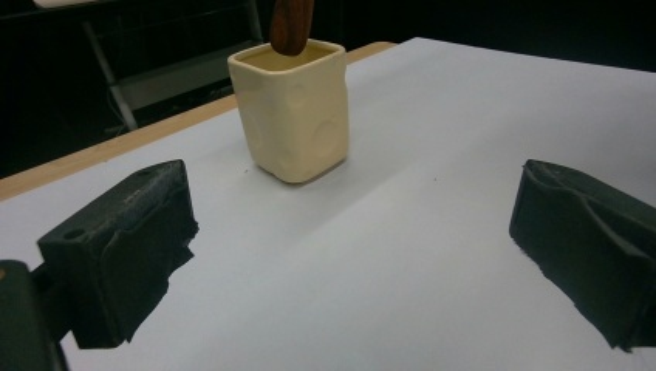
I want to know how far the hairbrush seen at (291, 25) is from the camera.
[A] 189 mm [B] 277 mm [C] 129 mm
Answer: B
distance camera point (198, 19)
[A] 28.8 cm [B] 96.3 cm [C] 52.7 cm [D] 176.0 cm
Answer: D
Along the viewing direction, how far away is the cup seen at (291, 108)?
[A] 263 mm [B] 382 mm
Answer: A
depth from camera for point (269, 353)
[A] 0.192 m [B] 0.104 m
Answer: A
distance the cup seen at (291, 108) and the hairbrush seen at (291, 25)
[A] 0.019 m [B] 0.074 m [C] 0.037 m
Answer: B
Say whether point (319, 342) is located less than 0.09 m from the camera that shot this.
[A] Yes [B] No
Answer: B
